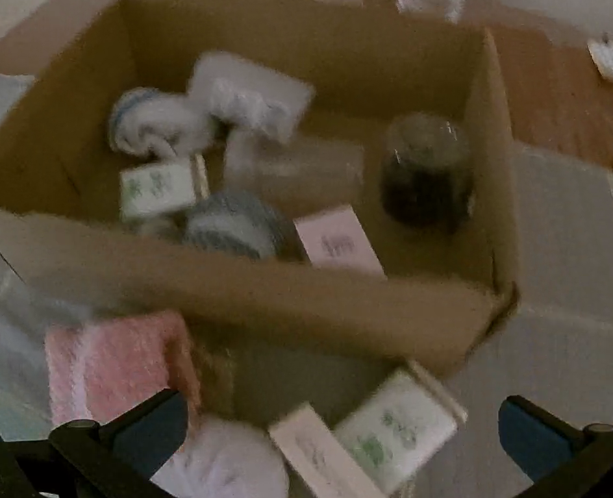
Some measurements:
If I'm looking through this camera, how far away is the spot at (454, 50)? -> About 319 millimetres
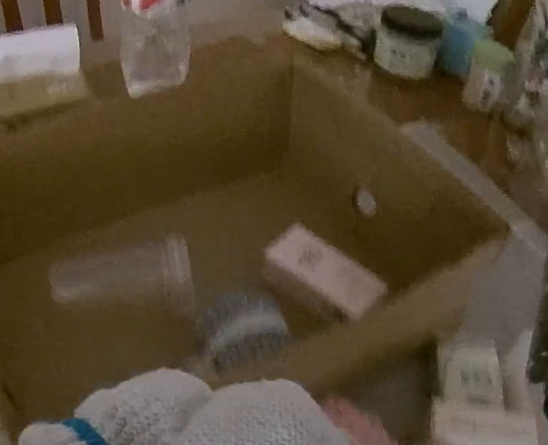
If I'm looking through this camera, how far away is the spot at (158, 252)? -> About 413 millimetres
